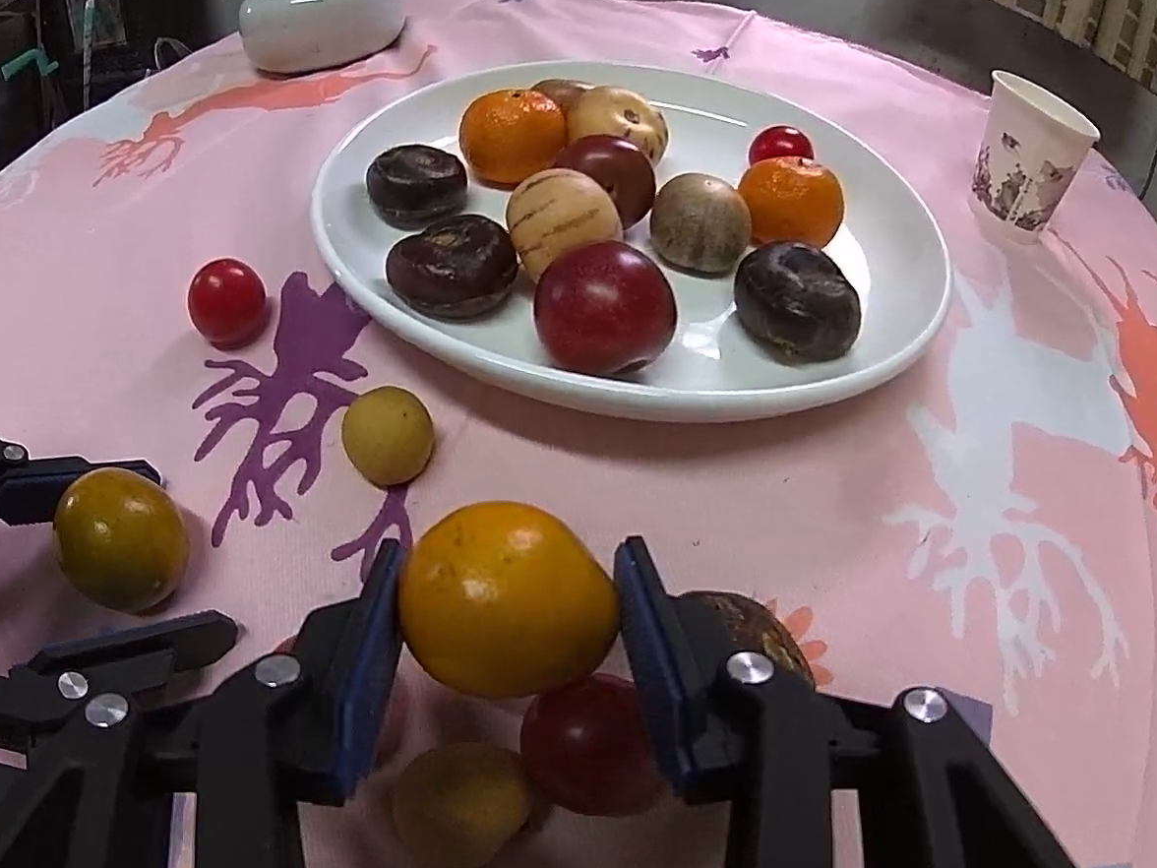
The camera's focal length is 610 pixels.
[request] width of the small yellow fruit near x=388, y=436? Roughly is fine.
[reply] 25 millimetres.
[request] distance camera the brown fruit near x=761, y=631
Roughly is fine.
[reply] 116 millimetres.
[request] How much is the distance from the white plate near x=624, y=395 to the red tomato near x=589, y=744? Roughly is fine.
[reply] 78 millimetres.
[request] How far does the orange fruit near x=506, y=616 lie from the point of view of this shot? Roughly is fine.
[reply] 95 millimetres.
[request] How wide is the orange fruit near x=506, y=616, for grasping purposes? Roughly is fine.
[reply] 39 millimetres.
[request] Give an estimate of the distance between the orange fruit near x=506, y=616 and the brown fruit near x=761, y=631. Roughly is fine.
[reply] 60 millimetres.
